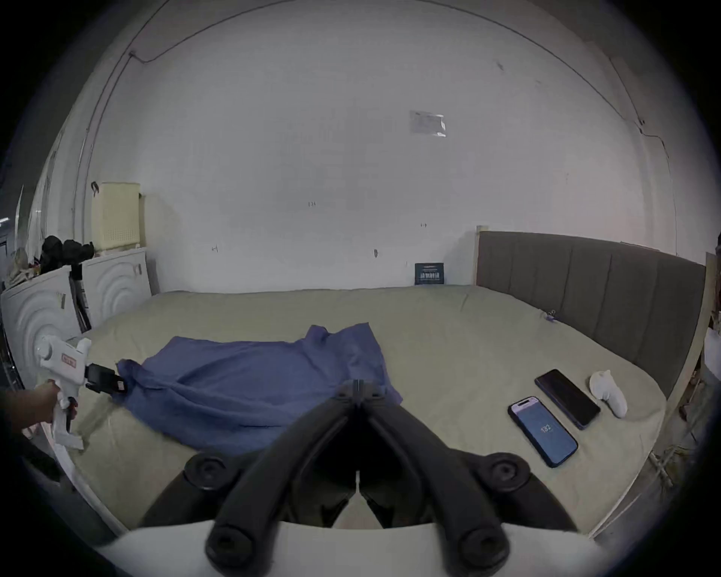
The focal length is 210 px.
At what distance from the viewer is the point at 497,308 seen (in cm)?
67.2

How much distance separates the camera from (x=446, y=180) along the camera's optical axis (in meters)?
1.057

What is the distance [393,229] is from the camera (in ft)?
3.664

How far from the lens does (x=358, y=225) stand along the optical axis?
3.619ft

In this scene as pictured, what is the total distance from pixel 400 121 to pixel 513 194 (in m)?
0.849

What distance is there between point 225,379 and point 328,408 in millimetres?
417

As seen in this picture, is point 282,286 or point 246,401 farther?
point 282,286

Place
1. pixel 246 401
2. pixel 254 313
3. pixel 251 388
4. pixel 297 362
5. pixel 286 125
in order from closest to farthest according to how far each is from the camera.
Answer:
pixel 246 401
pixel 251 388
pixel 297 362
pixel 254 313
pixel 286 125

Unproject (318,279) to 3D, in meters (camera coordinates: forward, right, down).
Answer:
(1.160, -0.231, -0.051)

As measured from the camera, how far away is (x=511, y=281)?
30.28 inches

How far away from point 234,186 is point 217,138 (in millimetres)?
385

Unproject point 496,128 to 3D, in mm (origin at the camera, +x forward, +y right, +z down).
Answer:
(964, 908, -1070)

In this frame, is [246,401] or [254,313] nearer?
[246,401]

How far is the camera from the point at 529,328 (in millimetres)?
495

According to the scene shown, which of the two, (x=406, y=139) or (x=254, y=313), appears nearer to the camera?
(x=254, y=313)

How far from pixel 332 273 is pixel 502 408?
1.007 m

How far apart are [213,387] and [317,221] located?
938 millimetres

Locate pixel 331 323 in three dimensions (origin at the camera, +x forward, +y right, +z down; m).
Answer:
(0.670, -0.092, 0.109)

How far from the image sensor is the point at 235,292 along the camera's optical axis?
1.158 metres

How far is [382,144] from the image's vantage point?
996mm

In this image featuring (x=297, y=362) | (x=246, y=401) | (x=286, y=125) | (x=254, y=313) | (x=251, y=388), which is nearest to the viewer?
(x=246, y=401)

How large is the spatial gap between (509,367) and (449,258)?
88.6 centimetres

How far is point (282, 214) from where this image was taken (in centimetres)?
106.7
